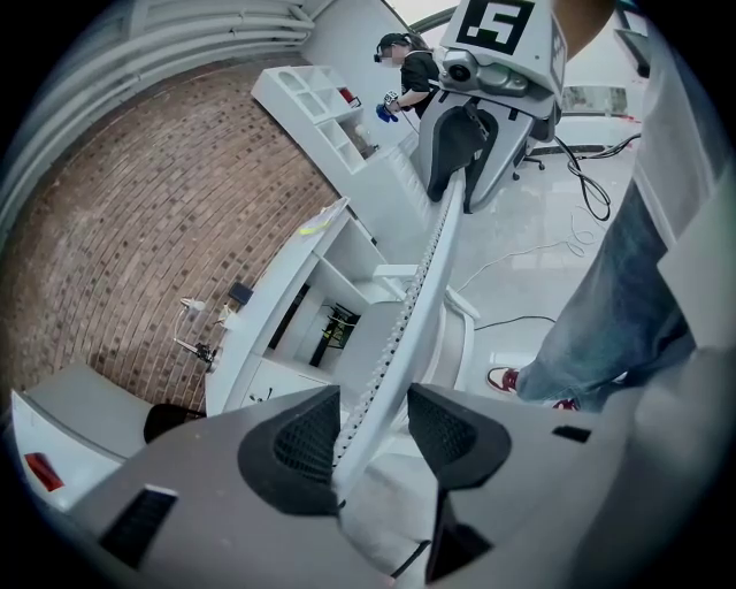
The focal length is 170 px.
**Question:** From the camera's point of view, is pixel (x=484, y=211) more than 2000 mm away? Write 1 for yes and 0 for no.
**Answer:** 0

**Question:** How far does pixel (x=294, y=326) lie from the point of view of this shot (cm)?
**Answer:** 113.9 cm from the camera.

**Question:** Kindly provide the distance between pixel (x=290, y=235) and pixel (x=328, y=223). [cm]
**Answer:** My estimate is 67.4 cm.

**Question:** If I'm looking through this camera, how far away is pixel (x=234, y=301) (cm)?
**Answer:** Roughly 93.5 cm from the viewpoint.

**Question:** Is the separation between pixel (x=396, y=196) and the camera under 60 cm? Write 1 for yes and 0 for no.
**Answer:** 0

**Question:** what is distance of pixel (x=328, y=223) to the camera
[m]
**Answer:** It's roughly 0.726 m from the lens.

